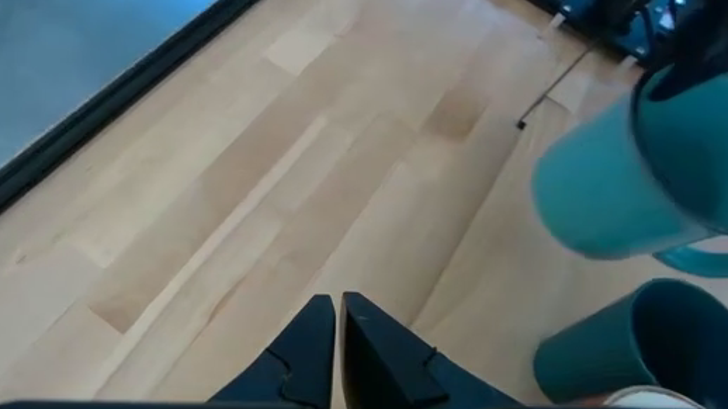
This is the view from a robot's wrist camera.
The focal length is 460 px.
Taking the green cup at column 659, row 340 as zero, is the gripper's sideways error toward the camera's left or right?

left

To bring the handle at column 709, row 264 within the gripper's grasp, should the gripper travel toward the camera image's right side?

yes

Which is nearer to bumping into the top border of the picture: the handle at column 709, row 264 or the green cup at column 659, row 340?

the handle

Suppose the handle at column 709, row 264 moved straight down the image without any sideways drift. Would it end up in the left half of the frame?

no

